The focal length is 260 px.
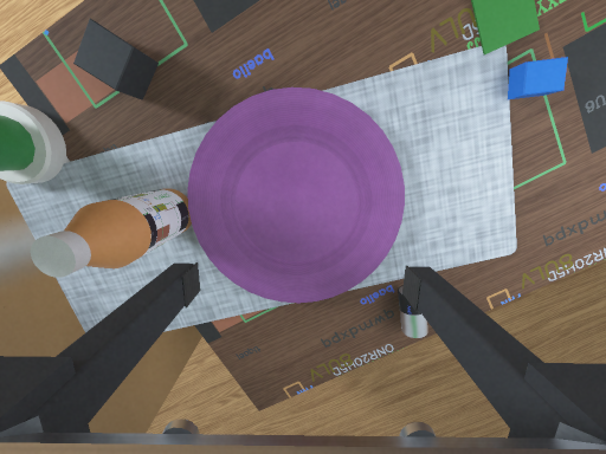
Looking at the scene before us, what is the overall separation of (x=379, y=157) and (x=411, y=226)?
0.324 feet

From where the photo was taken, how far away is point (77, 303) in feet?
1.188

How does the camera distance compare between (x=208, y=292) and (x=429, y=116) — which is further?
(x=208, y=292)

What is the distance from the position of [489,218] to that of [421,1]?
25.6cm

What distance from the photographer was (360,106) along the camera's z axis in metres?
0.294

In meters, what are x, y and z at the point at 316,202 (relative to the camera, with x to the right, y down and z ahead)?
(0.017, -0.030, 0.319)

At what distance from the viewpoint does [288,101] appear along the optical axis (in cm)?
28.2

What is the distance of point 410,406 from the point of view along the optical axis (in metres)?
1.278

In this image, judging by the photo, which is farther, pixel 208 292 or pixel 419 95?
pixel 208 292

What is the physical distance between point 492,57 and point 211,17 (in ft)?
1.006

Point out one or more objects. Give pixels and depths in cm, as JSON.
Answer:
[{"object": "bottle", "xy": [113, 232], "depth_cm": 20.4}, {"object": "tile", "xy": [503, 21], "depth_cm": 27.0}, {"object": "plate", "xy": [296, 195], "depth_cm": 31.7}, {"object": "cube", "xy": [115, 62], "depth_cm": 24.8}, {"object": "battery", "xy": [411, 318], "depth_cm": 33.0}, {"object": "block", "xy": [537, 78], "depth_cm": 26.4}]

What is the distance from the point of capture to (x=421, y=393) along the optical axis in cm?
125.7

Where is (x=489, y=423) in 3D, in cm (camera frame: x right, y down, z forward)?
(93.8, 99.1, 130.1)

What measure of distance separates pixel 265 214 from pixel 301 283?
0.330ft

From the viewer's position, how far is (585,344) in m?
1.179

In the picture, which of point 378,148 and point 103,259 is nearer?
point 103,259

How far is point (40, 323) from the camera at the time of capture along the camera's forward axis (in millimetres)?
459

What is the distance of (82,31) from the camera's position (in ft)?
0.920
